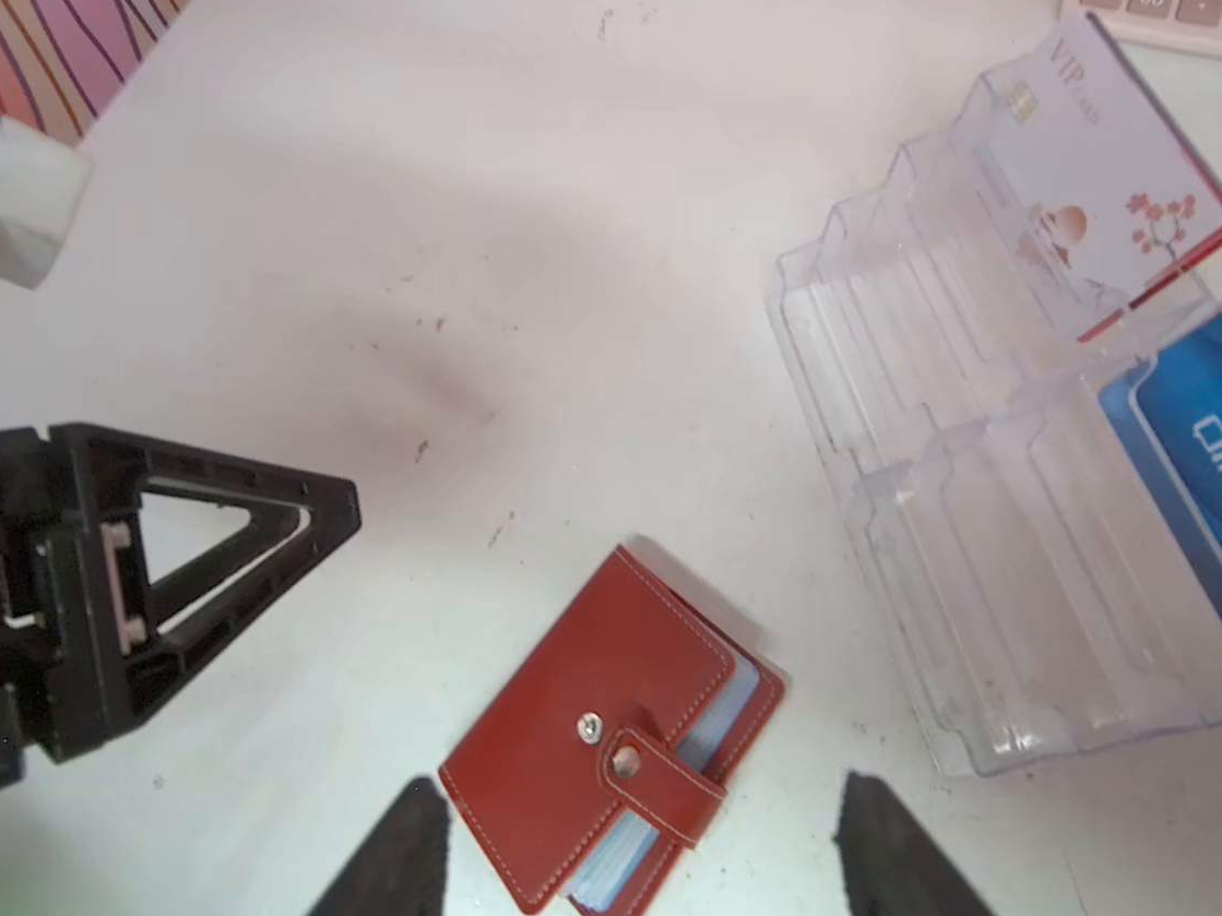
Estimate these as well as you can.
Input: If this photo were turned upside down, would the red wallet show up to the left or right of the white card @ 1092,179?
Output: Right.
Input: If the red wallet's image x-coordinate (increasing rightward) were mistakenly reported using the white card @ 1092,179's, would the value be too small or too large?
Output: Too large.
Input: Sweeping your gaze up the frame from its lower edge, which would you notice first, the red wallet or the white card @ 1092,179?
Output: The red wallet.
